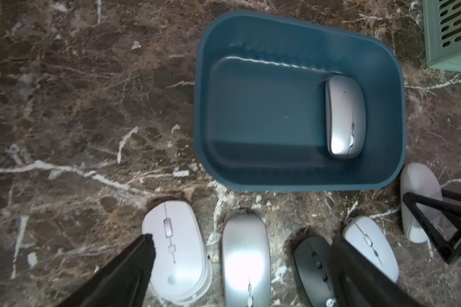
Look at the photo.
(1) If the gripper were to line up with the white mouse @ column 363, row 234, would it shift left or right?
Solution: Right.
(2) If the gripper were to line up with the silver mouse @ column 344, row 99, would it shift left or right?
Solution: Right.
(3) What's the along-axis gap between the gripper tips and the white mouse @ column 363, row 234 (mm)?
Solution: ~109 mm.
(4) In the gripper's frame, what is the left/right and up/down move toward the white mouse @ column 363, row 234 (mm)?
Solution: Right by 166 mm, down by 135 mm.
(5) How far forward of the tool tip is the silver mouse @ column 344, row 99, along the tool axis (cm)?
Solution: ~18 cm.
